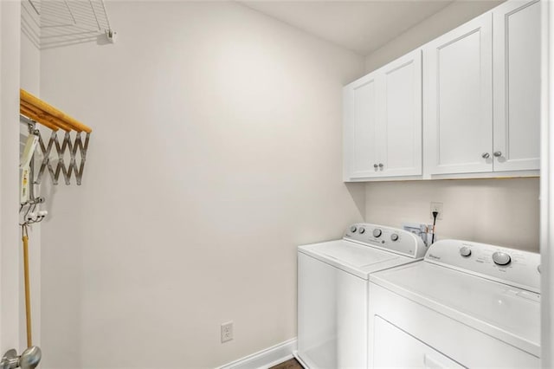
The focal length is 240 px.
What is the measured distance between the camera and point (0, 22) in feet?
1.52

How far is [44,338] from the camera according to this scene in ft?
3.84

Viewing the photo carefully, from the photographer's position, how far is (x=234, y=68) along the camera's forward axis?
163cm

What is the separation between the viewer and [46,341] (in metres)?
1.17

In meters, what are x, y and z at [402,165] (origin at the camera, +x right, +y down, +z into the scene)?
(0.87, -0.13, 1.66)

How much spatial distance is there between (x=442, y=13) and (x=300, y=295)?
7.51 feet

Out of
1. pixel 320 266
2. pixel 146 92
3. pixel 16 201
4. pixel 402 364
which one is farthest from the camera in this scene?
pixel 320 266

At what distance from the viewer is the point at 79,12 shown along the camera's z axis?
1225mm

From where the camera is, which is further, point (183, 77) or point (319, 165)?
point (319, 165)

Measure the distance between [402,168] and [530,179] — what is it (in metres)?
0.63

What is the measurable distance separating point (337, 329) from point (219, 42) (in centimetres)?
197

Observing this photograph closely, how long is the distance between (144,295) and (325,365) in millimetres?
1223

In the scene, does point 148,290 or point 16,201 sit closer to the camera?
point 16,201

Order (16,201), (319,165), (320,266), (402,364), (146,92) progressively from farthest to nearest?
1. (319,165)
2. (320,266)
3. (146,92)
4. (402,364)
5. (16,201)

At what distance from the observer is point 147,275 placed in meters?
1.38

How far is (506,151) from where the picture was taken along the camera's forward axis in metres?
1.17

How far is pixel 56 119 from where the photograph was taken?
0.98 meters

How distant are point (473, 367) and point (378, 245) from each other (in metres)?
0.96

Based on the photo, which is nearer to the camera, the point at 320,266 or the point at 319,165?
the point at 320,266

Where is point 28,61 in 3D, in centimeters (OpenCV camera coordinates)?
(-111, -55, 107)

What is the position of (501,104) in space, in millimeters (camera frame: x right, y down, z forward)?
(1110, -396, 1186)

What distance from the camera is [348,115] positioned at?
2.07 meters

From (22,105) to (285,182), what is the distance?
140 centimetres
